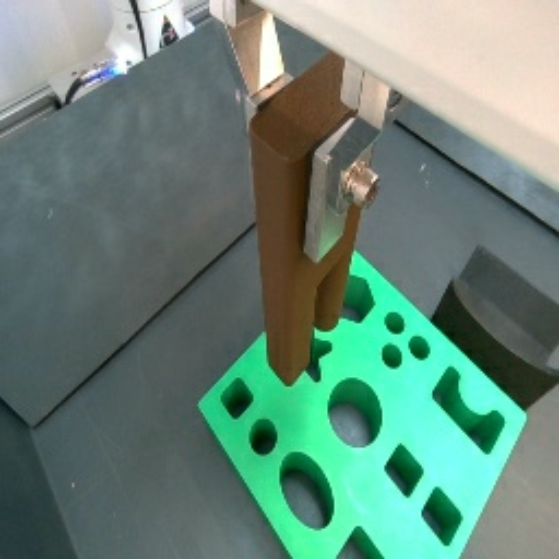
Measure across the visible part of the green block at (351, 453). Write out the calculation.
True size ~ 22.8 cm
Edge pixels: (275, 530), (456, 350)
Size in pixels = sqrt((456 - 275)**2 + (530 - 350)**2) = 255 px
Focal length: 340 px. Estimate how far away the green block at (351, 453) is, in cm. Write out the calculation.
Depth = focal length * true size / size in pixels = 340 * 22.8 / 255 = 30.4 cm
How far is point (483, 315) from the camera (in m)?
0.425
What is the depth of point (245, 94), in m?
0.121
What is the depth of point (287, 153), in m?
0.113
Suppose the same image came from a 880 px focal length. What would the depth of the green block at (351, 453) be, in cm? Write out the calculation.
Depth = focal length * true size / size in pixels = 880 * 22.8 / 255 = 78.7 cm
